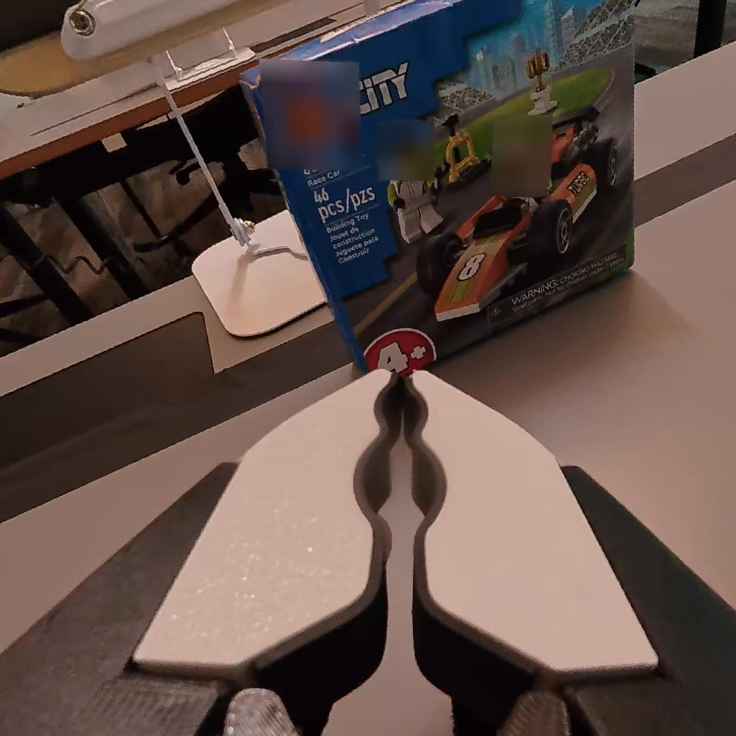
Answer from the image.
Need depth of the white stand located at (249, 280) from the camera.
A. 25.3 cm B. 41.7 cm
B
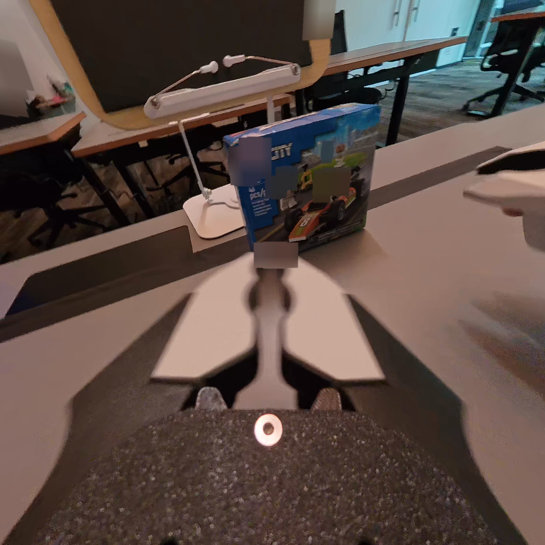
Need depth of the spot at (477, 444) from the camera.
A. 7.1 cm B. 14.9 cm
B
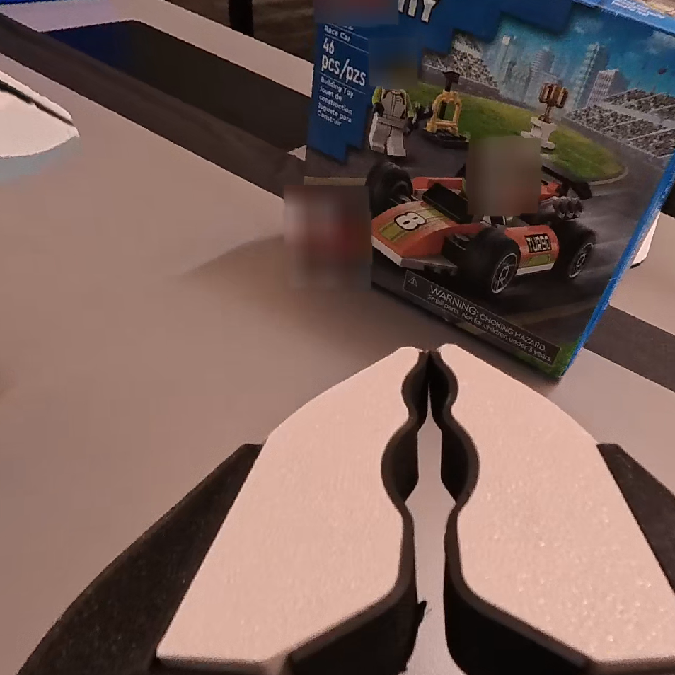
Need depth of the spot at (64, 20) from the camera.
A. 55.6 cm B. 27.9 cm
A
